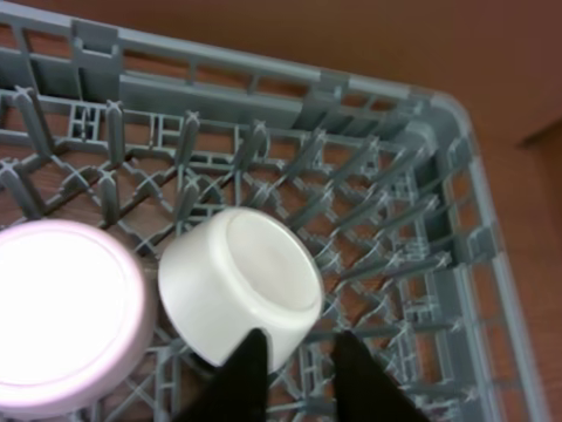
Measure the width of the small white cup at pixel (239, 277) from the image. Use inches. 3.9
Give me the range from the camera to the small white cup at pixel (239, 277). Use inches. 8.9
